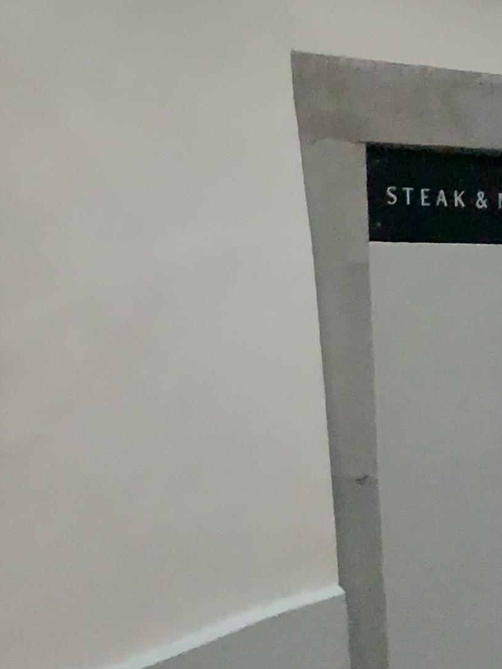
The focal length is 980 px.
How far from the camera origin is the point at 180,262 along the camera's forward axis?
90.2 inches

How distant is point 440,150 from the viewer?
3041 millimetres

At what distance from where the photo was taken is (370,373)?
2841 millimetres

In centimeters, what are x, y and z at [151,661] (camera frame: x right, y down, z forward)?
(-21, 68, 205)

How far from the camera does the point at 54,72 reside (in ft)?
6.58

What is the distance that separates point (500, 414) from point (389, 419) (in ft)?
1.39

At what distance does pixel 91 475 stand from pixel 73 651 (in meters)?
0.34

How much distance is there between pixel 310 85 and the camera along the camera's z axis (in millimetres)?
2756

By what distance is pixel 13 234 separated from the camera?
1.87m

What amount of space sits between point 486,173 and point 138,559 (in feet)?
5.74

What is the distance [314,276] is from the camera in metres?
2.70

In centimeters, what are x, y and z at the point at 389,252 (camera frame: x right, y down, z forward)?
(40, -24, 289)

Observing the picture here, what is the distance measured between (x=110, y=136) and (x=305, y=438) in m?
0.95

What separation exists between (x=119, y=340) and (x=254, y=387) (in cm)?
48

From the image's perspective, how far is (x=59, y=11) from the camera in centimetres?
203

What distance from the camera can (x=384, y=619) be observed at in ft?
9.27

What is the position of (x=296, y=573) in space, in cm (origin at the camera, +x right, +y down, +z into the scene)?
(11, 61, 251)
